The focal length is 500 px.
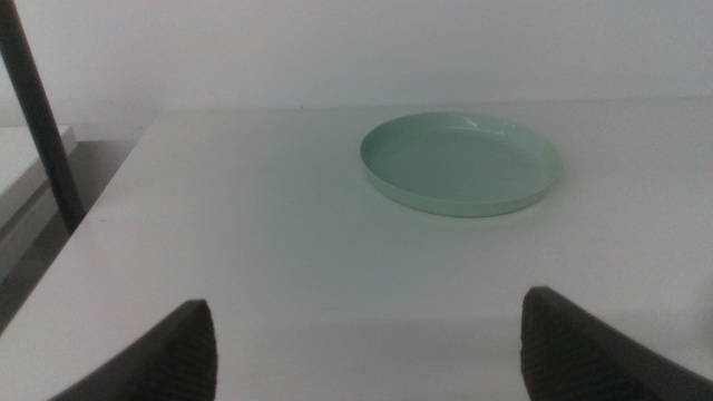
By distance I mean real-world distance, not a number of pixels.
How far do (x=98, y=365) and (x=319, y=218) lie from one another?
0.193 m

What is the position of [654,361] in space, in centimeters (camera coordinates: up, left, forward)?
(-2.6, -4.9, 8.2)

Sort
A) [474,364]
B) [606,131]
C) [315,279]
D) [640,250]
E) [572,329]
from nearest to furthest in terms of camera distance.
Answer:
1. [572,329]
2. [474,364]
3. [315,279]
4. [640,250]
5. [606,131]

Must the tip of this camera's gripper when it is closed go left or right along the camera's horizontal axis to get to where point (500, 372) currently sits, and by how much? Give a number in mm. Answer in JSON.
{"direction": "right", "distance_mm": 79}

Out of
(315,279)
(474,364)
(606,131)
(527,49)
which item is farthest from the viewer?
(527,49)

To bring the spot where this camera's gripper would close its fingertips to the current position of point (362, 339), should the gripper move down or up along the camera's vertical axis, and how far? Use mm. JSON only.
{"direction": "down", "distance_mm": 54}

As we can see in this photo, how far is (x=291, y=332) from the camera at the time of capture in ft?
1.039

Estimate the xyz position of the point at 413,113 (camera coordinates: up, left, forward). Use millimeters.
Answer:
(108, -72, 622)

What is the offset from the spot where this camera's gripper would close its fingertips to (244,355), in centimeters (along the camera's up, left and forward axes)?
(-6.1, 7.0, 18.2)

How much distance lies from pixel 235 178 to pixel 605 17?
46.2cm

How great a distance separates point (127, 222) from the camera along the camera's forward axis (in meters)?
0.424

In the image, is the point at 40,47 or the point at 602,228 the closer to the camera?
the point at 602,228

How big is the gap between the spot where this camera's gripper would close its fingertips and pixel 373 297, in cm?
22.6

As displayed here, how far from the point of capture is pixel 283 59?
1.965 feet

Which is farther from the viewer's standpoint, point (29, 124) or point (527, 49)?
point (527, 49)

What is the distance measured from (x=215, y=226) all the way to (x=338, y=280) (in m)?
0.123

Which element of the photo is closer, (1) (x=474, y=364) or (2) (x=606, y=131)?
(1) (x=474, y=364)

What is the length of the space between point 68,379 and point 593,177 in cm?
45.2

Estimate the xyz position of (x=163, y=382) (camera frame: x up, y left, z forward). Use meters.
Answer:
(-0.032, 0.034, 0.090)

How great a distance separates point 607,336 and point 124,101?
63.6cm

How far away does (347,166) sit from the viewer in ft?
1.663

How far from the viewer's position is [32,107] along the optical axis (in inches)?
14.91

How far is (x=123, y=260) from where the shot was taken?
1.247 ft

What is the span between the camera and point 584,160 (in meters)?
0.511

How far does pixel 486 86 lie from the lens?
0.628 metres

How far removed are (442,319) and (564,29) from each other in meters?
0.431

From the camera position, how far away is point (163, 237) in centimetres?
40.3
